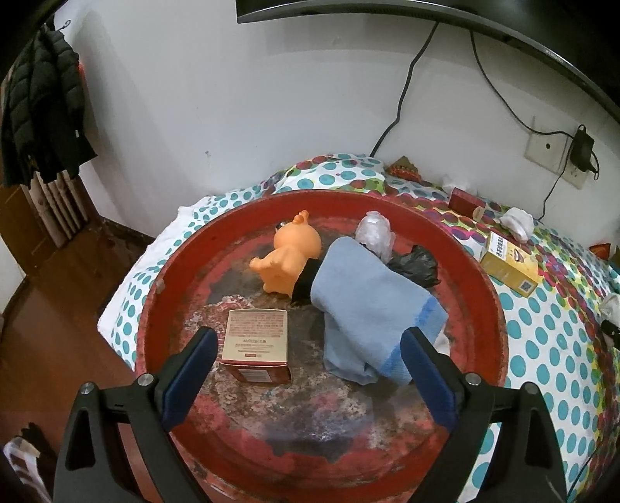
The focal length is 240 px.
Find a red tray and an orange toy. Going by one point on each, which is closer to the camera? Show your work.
Red tray: at (321, 437), depth ≈ 13.8 cm
Orange toy: at (295, 240), depth ≈ 21.7 cm
Depths: 13.8 < 21.7
Answer: red tray
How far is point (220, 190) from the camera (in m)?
0.663
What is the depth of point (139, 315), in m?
0.340
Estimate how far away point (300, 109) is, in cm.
40.9
